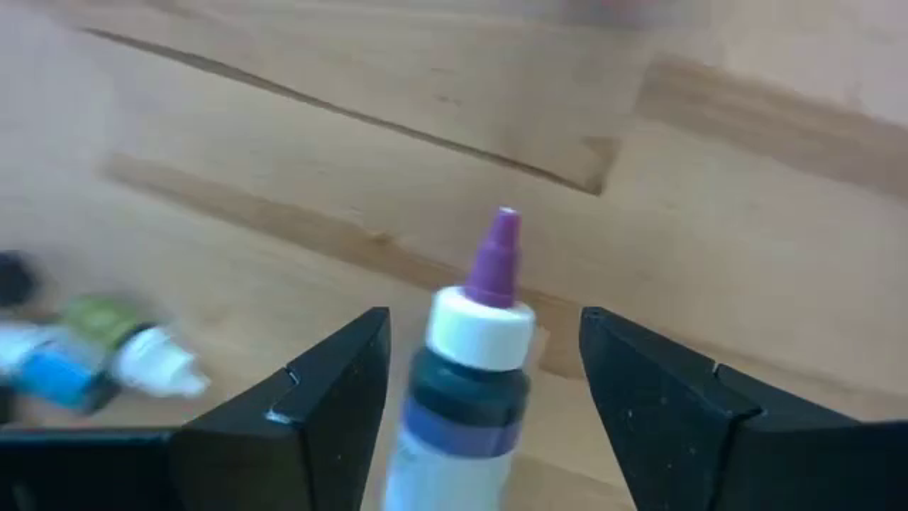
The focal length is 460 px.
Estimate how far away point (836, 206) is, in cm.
13.2
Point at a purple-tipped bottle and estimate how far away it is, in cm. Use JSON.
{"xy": [464, 405], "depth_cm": 10.9}
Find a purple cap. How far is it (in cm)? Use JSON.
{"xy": [490, 288], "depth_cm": 11.6}
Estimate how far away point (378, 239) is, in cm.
14.6
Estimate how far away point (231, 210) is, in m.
0.15
